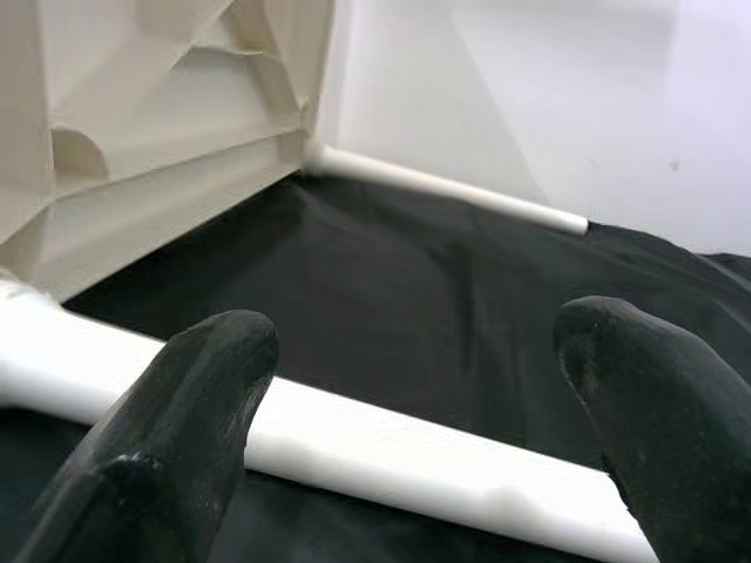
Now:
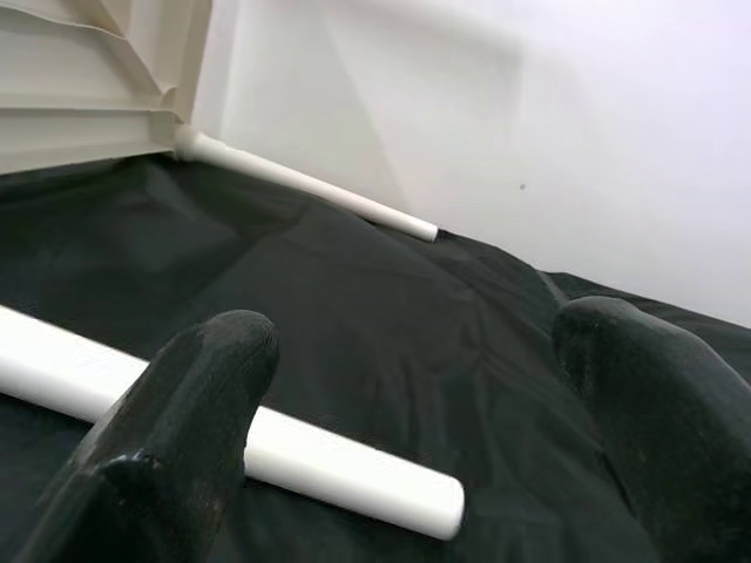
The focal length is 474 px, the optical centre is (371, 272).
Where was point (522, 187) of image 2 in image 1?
[674, 165]
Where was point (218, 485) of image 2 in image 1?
on the gripper
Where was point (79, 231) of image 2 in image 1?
[307, 291]
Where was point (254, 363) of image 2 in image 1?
on the gripper
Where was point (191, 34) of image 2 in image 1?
[320, 40]
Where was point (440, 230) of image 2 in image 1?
[590, 222]
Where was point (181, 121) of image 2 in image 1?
[309, 136]
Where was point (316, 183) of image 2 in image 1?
[453, 186]
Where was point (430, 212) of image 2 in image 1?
[571, 203]
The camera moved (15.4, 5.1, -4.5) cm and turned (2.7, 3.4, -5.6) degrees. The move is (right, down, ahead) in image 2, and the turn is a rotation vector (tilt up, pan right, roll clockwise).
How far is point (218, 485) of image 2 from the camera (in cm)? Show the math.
In image 1: it moves with the camera, so can't triangulate
Estimated depth ~ 7.4 cm
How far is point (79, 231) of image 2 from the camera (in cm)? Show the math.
In image 1: (307, 291)
Lens distortion: small
Corrected for the turn = (307, 291) rotated by (-2.7, -3.4, 5.6) degrees = (275, 306)
Shift in x = 275 - 79 = 196 px
Pixels from centre = 275 - 371 = -96 px
Depth = (focal length * move right - pixels from centre * move ahead) / shift = (474 * 15.4 - (-96) * (-4.5)) / 196 = (7299.6 - 432) / 196 = 6867.6 / 196 = 35.0 cm
